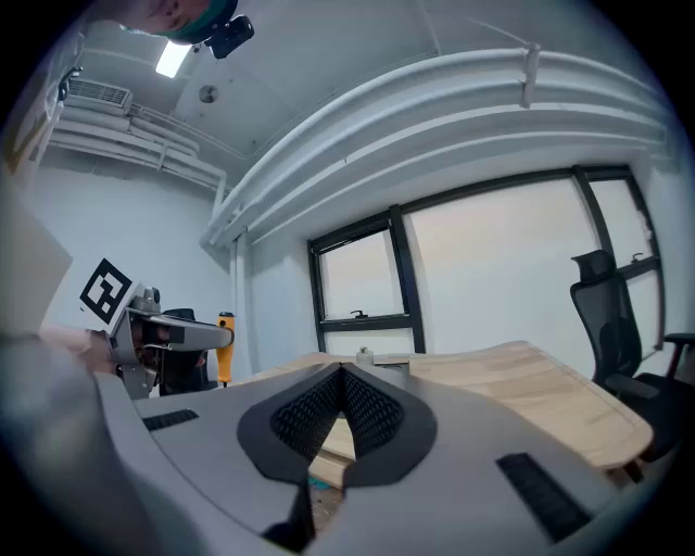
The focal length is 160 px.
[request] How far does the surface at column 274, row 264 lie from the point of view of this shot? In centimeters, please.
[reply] It's roughly 145cm from the lens.
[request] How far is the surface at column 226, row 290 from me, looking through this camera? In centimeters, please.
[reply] Around 158cm.
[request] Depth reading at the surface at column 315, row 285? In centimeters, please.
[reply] About 147cm from the camera.
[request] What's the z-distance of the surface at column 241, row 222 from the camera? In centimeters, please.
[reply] It's 128cm away.
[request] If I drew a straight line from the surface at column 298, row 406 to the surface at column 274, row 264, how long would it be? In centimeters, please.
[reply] approx 155cm
